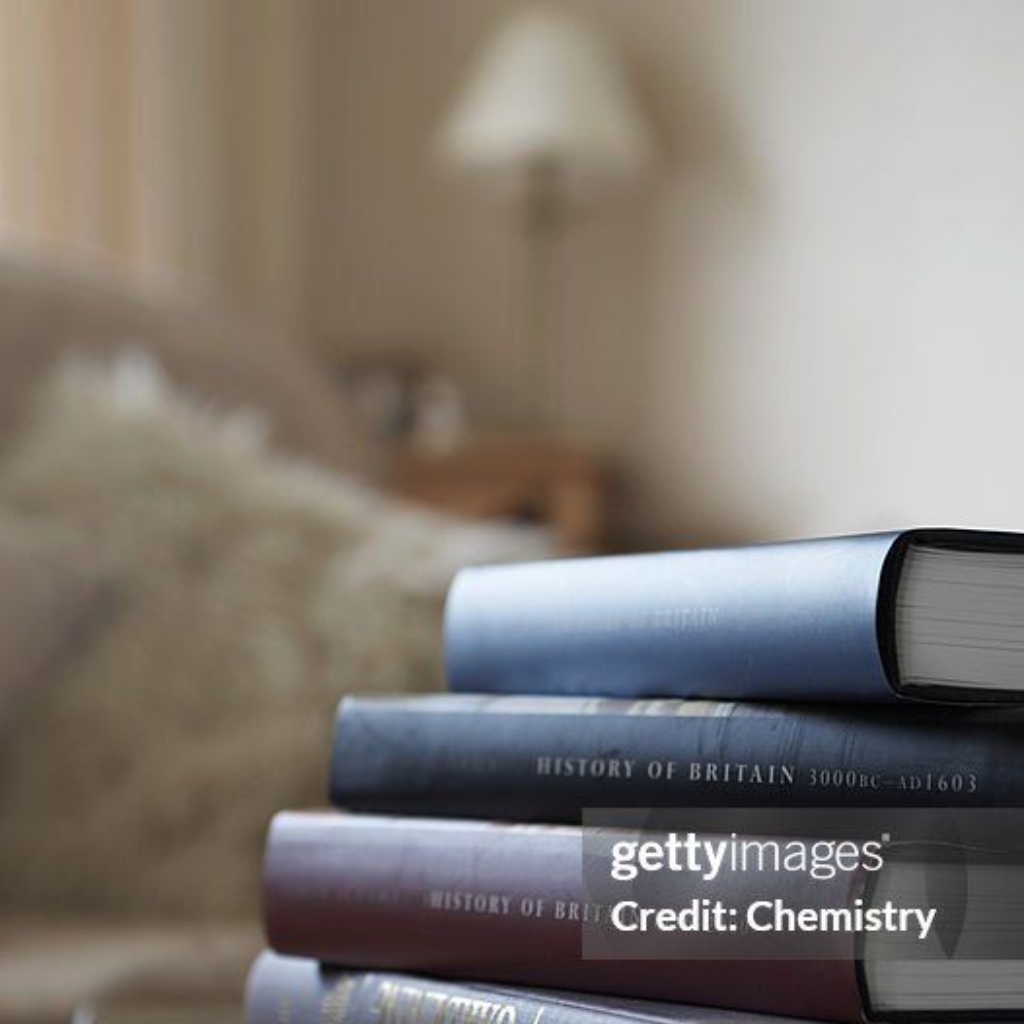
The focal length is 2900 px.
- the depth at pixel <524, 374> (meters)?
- About 3.54 m.
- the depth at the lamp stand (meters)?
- About 3.53 m.
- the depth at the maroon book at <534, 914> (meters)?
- About 0.93 m.
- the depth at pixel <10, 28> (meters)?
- About 3.42 m.
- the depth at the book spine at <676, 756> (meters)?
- About 0.93 m.
